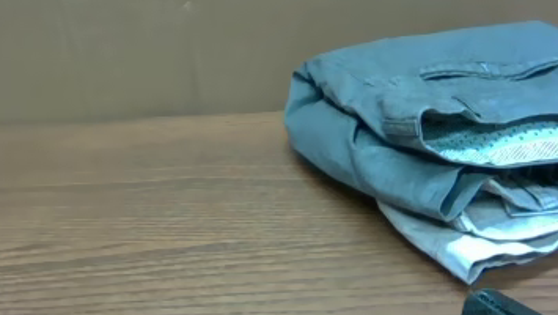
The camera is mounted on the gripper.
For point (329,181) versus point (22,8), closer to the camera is point (329,181).
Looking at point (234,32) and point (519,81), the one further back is point (234,32).
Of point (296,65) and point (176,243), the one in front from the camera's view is point (176,243).
